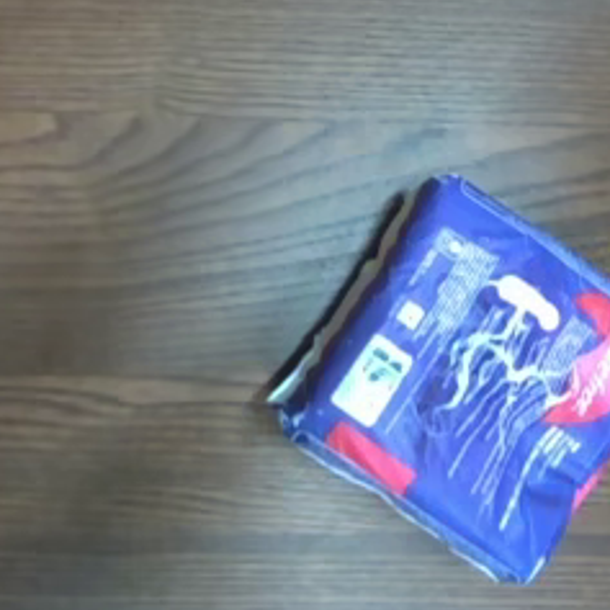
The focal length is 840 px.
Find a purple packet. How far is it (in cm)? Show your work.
Pixel: (464, 395)
Endpoints: (392, 503), (563, 246)
Span in the image = √((563 − 392)² + (503 − 246)²) = 309 px
Real span ≈ 12.7 cm
Depth = focal length × real span / span in the image = 840 × 12.7 / 309 = 34.5 cm
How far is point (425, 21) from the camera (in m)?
0.418
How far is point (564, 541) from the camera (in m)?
0.394
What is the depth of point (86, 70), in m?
0.404
